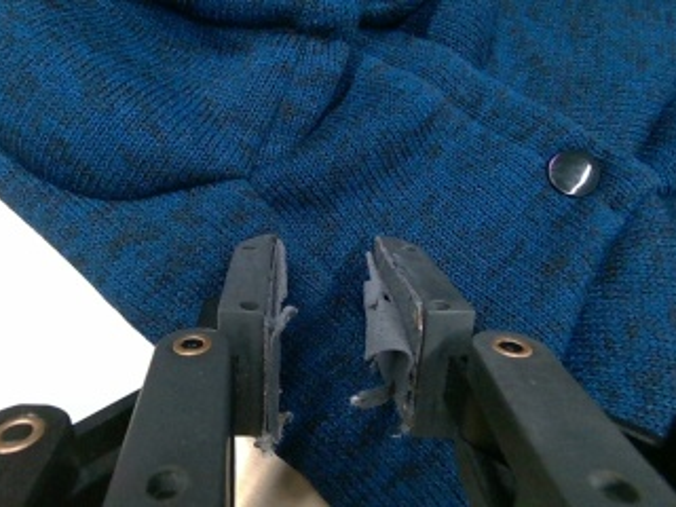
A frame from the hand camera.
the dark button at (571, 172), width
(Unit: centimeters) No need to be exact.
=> 1 centimeter.
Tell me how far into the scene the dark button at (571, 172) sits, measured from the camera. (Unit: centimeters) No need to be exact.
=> 10 centimeters.
